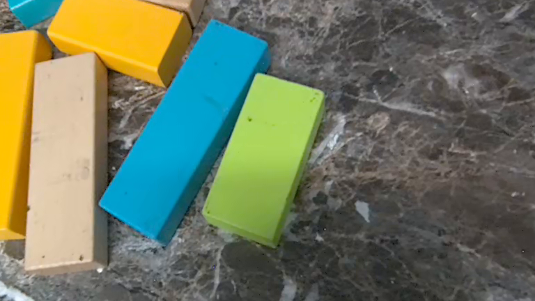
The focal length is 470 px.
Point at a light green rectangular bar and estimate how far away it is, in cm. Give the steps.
Pixel: (264, 159)
Endpoints: (237, 236), (292, 82)
Apparent span = sqrt((292 - 237)^2 + (236 - 82)^2) = 164 px
Real span ≈ 6.2 cm
Depth = focal length * real span / apparent span = 470 * 6.2 / 164 = 17.8 cm
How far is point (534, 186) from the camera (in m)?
0.18
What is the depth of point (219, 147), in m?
0.20
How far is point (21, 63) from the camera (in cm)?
21.6
